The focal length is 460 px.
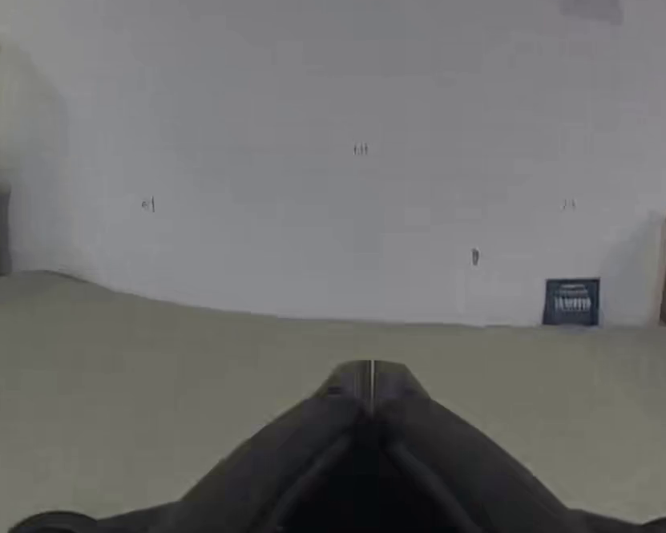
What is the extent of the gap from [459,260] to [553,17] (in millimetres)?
751

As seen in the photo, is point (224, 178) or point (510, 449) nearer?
point (510, 449)

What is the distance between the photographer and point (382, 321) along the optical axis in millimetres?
1285

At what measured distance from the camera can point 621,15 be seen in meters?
1.01

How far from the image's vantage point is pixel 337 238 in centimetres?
125.5

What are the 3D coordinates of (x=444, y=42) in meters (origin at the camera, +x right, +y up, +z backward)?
(0.300, 0.602, -1.105)

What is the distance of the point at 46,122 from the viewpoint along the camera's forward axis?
4.309 ft

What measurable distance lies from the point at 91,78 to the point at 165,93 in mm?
294

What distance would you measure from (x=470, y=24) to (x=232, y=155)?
76.7 centimetres

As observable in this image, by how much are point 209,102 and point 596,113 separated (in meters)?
1.12

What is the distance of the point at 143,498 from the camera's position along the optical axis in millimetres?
505

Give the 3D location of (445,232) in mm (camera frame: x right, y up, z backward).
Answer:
(305, 89, -1216)

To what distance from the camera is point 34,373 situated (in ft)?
2.43

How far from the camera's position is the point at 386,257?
1.25m

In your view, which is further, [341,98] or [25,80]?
[25,80]

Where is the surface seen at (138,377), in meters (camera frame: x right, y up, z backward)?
(-0.363, -0.220, -0.807)

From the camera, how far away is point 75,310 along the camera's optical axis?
1.08m

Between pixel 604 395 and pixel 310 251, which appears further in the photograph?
pixel 310 251

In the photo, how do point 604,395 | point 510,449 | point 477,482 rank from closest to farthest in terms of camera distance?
point 477,482
point 510,449
point 604,395

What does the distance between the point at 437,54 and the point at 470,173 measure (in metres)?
0.34

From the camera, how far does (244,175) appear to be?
4.112ft

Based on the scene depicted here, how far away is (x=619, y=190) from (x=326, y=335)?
913 mm

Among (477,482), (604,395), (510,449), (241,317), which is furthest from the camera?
(241,317)
